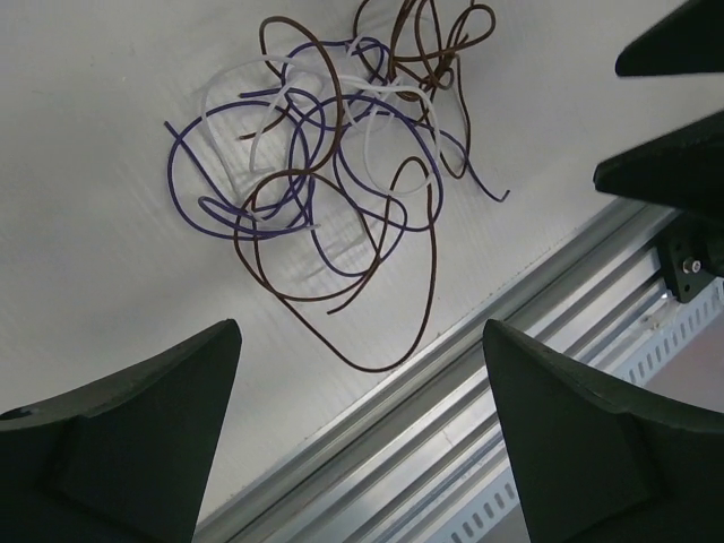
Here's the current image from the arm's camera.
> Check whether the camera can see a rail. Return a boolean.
True
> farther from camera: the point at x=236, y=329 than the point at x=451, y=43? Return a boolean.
False
